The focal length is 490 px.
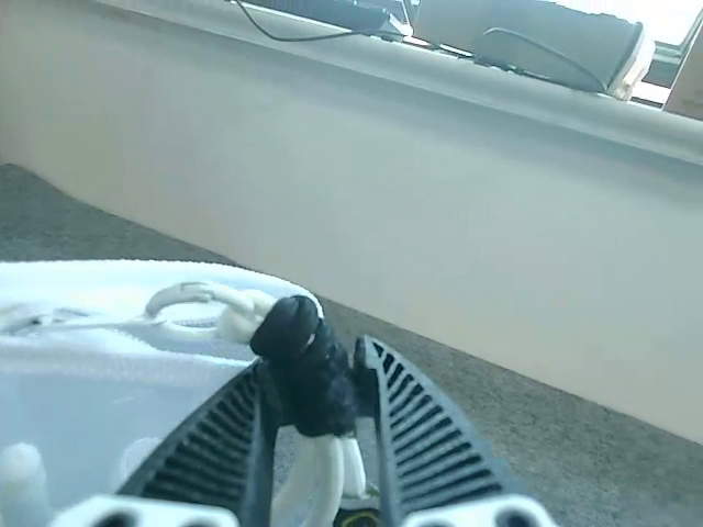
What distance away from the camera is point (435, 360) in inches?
18.62

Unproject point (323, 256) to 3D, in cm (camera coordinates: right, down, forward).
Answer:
(-4.5, -0.9, 53.7)

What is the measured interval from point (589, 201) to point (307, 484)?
16.38 inches

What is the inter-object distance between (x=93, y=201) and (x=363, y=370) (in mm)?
577

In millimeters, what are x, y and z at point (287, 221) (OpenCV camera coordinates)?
(-83, -46, 531)

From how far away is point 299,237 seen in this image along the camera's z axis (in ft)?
1.76

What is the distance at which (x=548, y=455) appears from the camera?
0.39m

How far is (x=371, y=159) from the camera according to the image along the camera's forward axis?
486mm

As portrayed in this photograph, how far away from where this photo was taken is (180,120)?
1.693 ft

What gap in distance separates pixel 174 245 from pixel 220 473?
52.0 centimetres

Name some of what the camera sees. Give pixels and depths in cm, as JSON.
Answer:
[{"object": "knob", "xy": [302, 362], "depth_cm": 11.2}]

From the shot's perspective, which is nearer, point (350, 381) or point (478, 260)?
point (350, 381)

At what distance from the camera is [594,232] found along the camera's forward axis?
0.46m

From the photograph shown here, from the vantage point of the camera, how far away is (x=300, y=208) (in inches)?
20.55

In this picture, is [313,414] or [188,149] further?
[188,149]

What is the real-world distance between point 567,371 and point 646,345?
78 mm

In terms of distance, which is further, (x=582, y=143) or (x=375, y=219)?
(x=375, y=219)

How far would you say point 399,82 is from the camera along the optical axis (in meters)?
0.45
